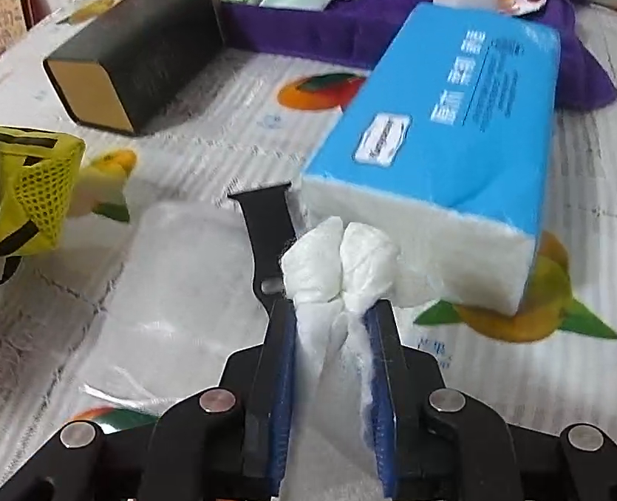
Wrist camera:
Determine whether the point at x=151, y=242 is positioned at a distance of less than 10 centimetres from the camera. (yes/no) no
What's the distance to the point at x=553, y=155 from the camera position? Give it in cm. It's roughly 22.4 centimetres from the lens.
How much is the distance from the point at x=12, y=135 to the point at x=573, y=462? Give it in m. Best guess: 0.267 metres.
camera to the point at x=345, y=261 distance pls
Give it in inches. Looks like 4.9 inches.
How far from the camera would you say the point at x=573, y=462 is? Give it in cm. Looks like 6.2 centimetres.
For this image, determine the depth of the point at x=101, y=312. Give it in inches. The depth is 8.0 inches.
